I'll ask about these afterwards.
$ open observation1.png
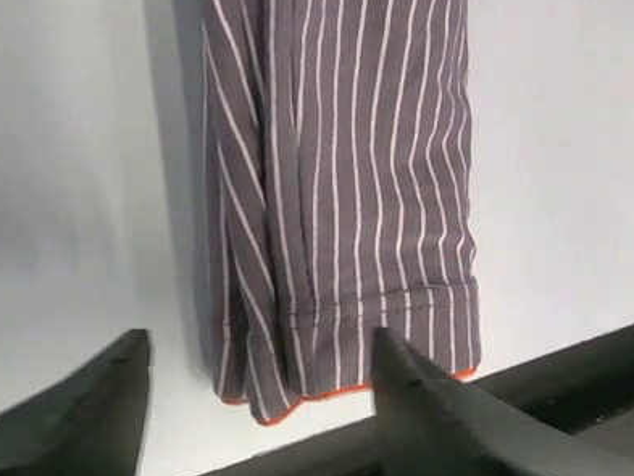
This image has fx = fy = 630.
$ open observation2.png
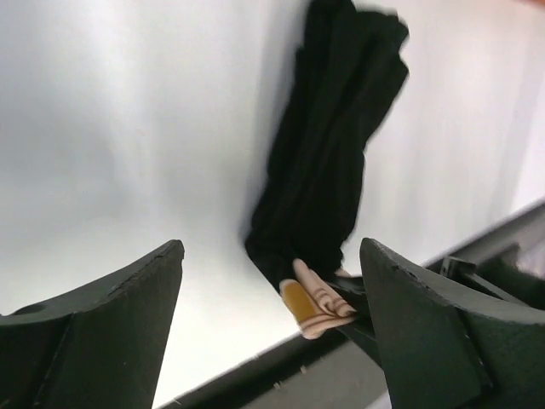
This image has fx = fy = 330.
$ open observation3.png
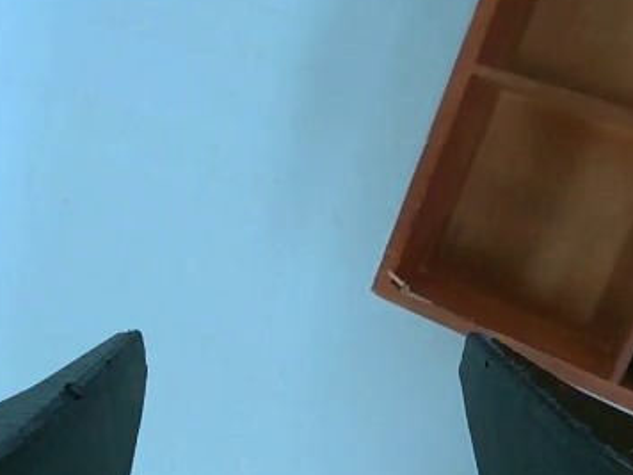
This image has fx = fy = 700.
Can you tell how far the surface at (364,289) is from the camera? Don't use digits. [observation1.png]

seventeen centimetres

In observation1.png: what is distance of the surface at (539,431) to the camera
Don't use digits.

nine centimetres

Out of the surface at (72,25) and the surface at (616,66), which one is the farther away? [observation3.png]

the surface at (72,25)

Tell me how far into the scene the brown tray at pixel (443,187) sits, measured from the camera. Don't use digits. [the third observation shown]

twenty-seven centimetres

